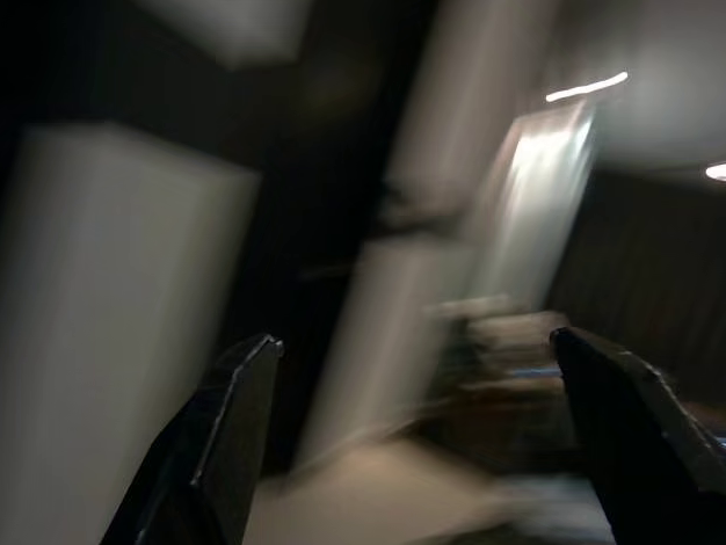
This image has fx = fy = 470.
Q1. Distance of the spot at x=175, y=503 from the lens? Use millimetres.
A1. 66 mm.

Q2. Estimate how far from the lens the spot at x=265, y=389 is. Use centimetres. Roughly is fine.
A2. 10 cm.

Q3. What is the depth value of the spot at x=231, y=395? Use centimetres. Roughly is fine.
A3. 8 cm.

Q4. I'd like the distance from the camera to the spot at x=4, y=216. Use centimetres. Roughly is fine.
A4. 83 cm.

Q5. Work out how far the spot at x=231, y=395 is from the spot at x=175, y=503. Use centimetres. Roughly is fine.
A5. 2 cm.

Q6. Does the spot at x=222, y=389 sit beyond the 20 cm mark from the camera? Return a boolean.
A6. False

